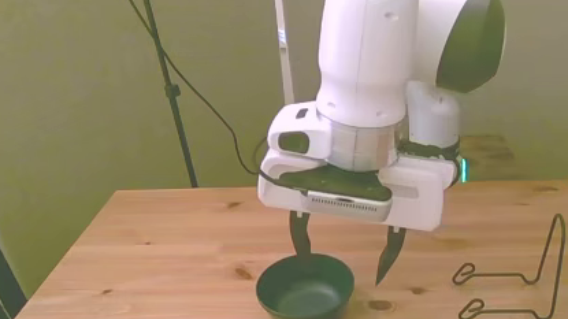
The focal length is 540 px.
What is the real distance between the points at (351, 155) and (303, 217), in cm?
12.0
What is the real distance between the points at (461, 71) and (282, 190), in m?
0.218
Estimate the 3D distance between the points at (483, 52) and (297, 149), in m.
0.200
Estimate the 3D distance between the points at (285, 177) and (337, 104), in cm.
11.2
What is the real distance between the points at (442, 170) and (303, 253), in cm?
19.2
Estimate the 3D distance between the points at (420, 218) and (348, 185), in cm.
8.4
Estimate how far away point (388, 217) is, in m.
0.573
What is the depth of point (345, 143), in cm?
49.9
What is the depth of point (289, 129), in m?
0.516
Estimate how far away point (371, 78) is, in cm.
46.1
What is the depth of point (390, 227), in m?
0.590
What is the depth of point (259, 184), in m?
0.567
